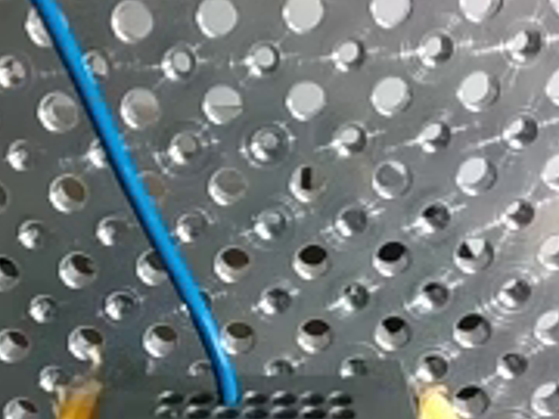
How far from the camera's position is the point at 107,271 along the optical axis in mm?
236

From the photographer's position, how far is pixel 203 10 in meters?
0.22

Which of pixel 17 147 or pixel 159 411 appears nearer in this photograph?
pixel 159 411

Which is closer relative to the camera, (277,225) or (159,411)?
(159,411)

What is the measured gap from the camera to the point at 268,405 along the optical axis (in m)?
0.12

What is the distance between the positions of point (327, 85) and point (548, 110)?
5.2 cm

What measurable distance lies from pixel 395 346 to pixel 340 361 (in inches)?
0.59

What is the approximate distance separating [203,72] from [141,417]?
12.4cm

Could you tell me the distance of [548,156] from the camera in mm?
229

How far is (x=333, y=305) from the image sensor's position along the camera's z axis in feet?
0.78

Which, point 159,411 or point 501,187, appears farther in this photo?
point 501,187

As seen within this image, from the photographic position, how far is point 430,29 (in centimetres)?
22.2

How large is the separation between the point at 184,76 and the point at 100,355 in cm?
7.6

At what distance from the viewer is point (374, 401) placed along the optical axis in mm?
118

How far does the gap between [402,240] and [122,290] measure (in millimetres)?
72

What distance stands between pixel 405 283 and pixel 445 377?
0.03 metres

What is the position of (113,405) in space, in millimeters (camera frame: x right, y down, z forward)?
(-21, 25, 118)

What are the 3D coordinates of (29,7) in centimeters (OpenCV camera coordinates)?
(-5.8, -4.7, 22.1)

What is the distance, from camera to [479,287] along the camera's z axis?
0.778ft

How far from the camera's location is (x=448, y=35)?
0.22 m

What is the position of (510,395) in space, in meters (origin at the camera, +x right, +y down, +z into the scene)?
(0.060, 0.049, 0.244)
